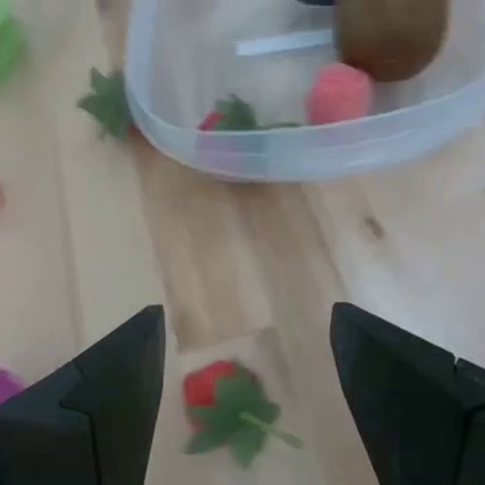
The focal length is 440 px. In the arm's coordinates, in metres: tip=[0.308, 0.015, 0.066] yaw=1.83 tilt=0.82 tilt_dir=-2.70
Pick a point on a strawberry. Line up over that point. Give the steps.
Strawberry: pixel (227, 399)
Spot straight below the gripper: (272, 375)
Offset right in the picture ≈ -0.014 m
Offset up in the picture ≈ -0.013 m
Picture right, in the arm's axes = (cos(yaw), sin(yaw)) = (cos(1.83), sin(1.83)) = (-0.256, 0.967)
Picture up, in the arm's axes = (-sin(yaw), cos(yaw)) = (-0.967, -0.256)
Move = offset right × picture right + offset up × picture up = -0.014 × (-0.256, 0.967) + (-0.013) × (-0.967, -0.256) = (0.016, -0.010) m
New position = tip + move = (0.308, 0.015) + (0.016, -0.010) = (0.324, 0.005) m
Distance to move = √(0.016² + (-0.010)²) = 0.019 m
Lined up already (within 0.02 m)? 0.019 < 0.02, so yes
